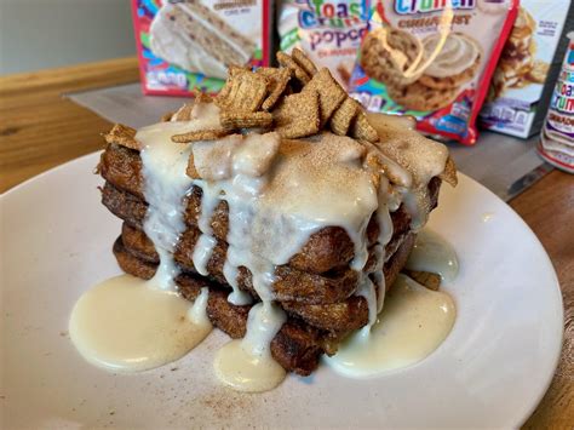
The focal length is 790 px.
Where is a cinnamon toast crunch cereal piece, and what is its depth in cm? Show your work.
Location: (326, 93)
Edges: (320, 70), (329, 118)
Size in pixels = √((329 - 320)² + (118 - 70)²) = 49 px
Physical size ≈ 2.0 cm
Depth = focal length × physical size / size in pixels = 790 × 2.0 / 49 = 32.2 cm
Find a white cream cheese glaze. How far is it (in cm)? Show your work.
Location: (136, 325)
Edges: (69, 326), (210, 324)
Size in pixels = √((210 - 69)² + (326 - 324)²) = 141 px
Physical size ≈ 5.8 cm
Depth = focal length × physical size / size in pixels = 790 × 5.8 / 141 = 32.5 cm
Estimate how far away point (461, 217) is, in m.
0.382
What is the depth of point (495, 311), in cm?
32.2
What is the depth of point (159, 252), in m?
0.347
